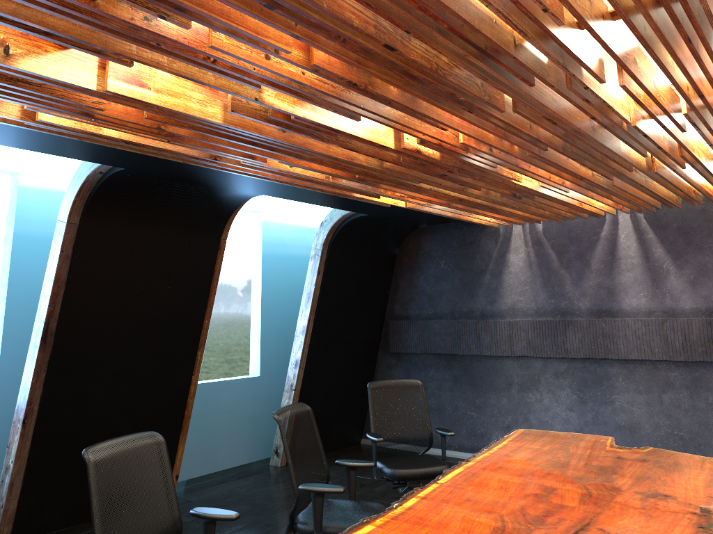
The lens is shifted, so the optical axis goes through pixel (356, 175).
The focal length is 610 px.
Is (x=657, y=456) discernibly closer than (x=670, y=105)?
No

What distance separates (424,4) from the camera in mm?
2178

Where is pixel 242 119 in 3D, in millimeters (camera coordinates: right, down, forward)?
(-668, -331, 3581)

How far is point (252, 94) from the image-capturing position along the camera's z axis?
309 centimetres

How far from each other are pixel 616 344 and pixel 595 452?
2.72m

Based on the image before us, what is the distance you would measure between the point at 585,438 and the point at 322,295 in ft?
12.1

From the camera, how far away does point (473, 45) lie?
250 cm

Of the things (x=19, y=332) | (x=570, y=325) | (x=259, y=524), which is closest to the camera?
(x=259, y=524)

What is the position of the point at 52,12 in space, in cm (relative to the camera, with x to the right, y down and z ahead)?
(-108, -58, 217)

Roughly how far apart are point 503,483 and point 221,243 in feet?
12.5

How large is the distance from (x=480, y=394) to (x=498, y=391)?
253 millimetres

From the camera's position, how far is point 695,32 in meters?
2.62

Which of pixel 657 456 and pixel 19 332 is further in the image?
pixel 19 332

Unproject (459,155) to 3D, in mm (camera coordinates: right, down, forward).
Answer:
(727, -143, 4320)

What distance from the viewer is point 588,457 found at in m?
4.34

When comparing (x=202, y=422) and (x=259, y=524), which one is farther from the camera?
(x=202, y=422)

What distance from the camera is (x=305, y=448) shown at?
4.19 metres

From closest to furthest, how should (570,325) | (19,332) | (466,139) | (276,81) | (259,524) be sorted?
(276,81) < (466,139) < (259,524) < (19,332) < (570,325)

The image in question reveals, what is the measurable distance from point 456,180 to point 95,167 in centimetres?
301

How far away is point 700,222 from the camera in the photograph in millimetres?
6650

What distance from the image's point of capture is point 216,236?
641cm

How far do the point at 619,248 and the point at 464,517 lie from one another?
4800mm

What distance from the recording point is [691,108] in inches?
132
